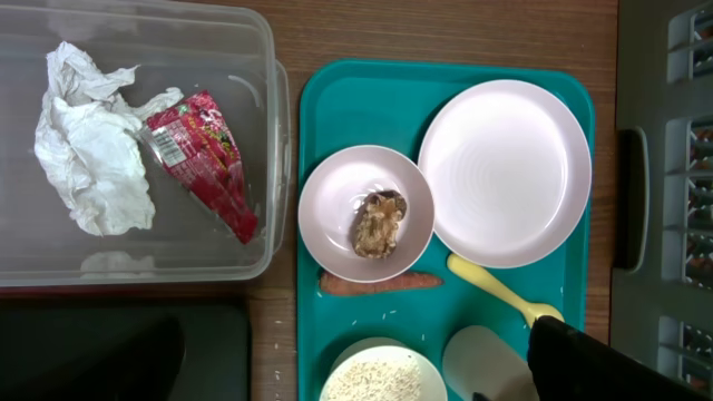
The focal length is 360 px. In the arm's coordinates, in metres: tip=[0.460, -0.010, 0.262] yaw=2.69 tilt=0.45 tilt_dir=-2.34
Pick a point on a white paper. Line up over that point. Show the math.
White paper: pixel (90, 124)
Spot straight below the gripper: (317, 229)
Gap right in the picture ≈ -0.183 m
Gap up in the picture ≈ 0.087 m
Picture right, in the arm's axes = (cos(yaw), sin(yaw)) = (cos(2.69), sin(2.69)) = (-0.900, 0.436)
Picture up, in the arm's axes = (-sin(yaw), cos(yaw)) = (-0.436, -0.900)
Move = gap right · picture right + gap up · picture up = -0.183 · (-0.900, 0.436) + 0.087 · (-0.436, -0.900) = (0.127, -0.158) m
Target = tip + move = (0.460, -0.010) + (0.127, -0.158) = (0.587, -0.168) m
Length of the move = √(0.127² + (-0.158)²) = 0.203 m
Lined up already (within 0.02 m)? 0.203 ≥ 0.02, so no
